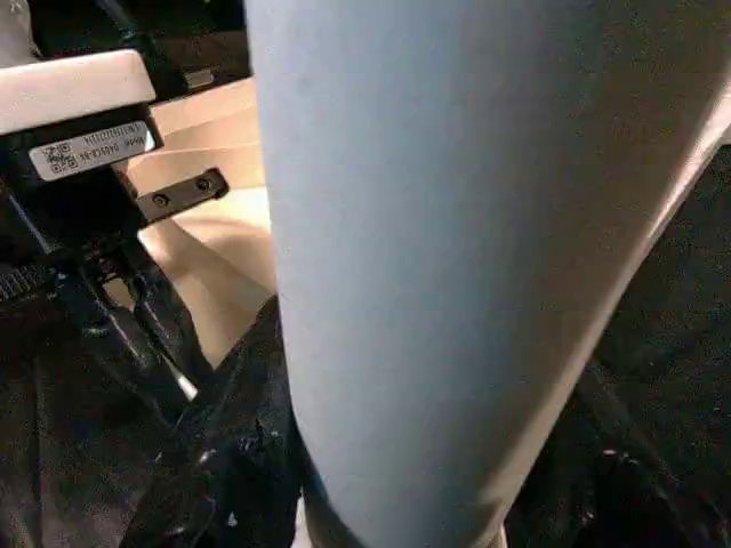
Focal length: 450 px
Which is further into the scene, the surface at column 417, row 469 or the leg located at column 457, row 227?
the surface at column 417, row 469
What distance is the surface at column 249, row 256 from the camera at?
around 11.4 inches
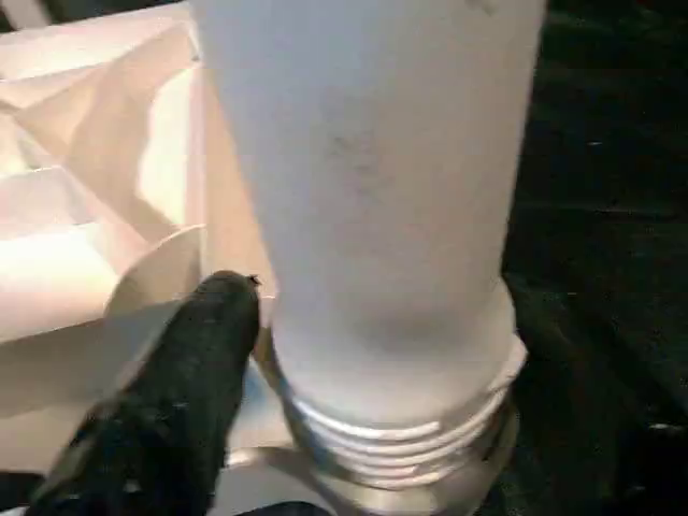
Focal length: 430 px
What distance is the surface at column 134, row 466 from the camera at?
around 2.2 inches
